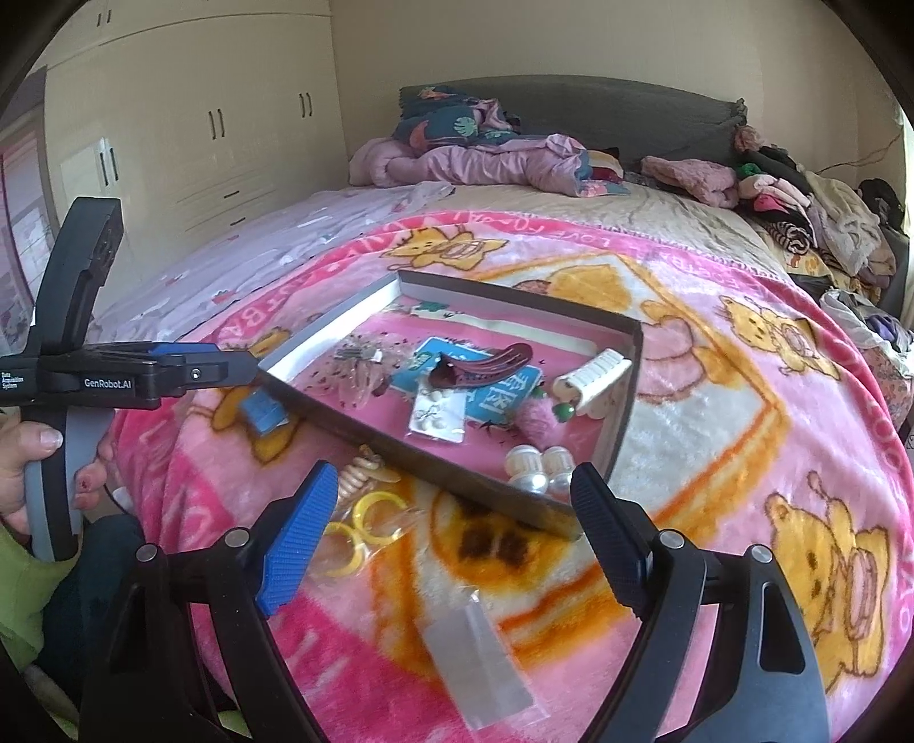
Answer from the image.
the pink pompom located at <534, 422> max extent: 4 cm
